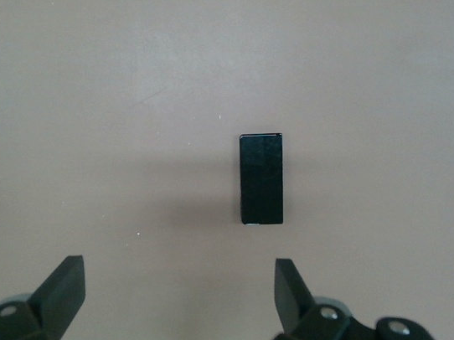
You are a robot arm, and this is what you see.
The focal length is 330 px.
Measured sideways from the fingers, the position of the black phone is 113 mm to the right.
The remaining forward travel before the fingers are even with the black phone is 387 mm.
